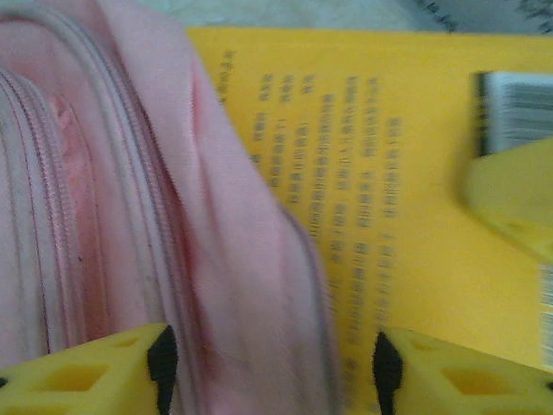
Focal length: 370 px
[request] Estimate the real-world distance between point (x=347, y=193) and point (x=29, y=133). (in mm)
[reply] 101 millimetres
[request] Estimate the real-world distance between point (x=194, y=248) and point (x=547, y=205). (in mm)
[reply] 91 millimetres
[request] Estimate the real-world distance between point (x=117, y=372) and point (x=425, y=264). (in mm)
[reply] 84 millimetres
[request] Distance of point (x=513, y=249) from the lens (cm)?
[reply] 10.4 centimetres
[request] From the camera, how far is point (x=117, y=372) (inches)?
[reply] 2.6 inches
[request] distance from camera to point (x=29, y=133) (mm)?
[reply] 113 millimetres
